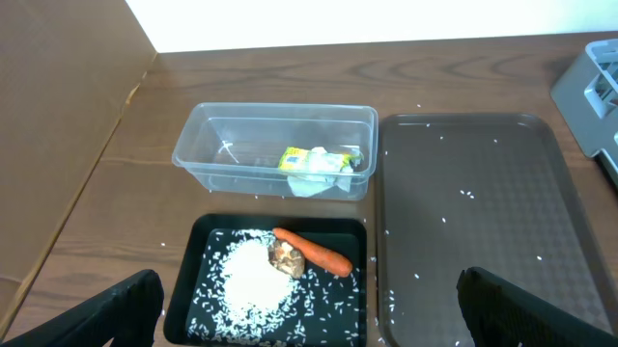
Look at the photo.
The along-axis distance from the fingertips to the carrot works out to 0.288 meters.
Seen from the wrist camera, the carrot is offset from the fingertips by 0.011 meters to the right.
